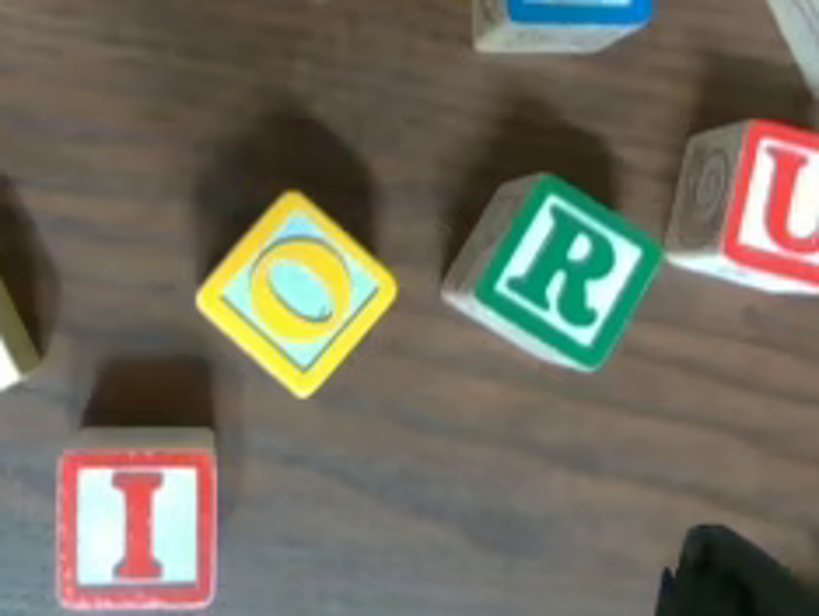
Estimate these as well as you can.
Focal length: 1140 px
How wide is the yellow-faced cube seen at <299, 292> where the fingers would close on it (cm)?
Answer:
Close to 3.0 centimetres.
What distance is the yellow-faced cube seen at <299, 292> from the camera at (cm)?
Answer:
Its depth is about 22.0 centimetres.
